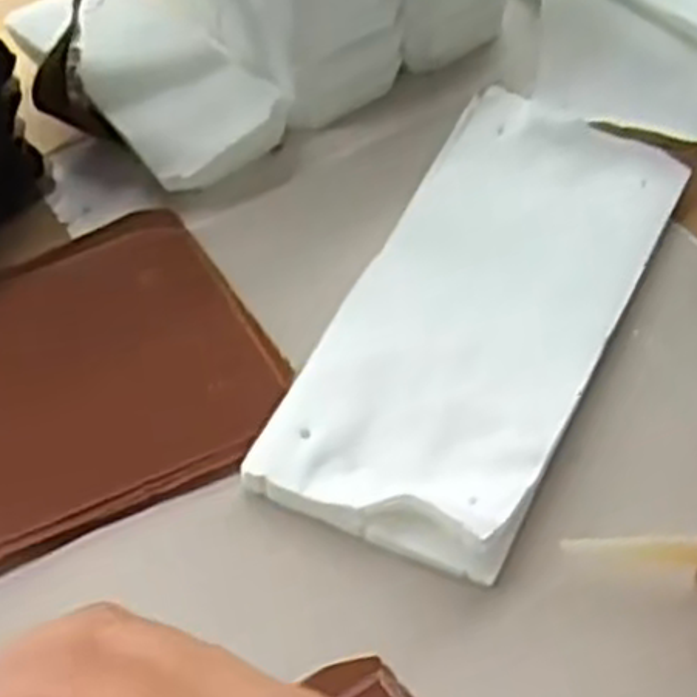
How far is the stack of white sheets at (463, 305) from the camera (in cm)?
49.0
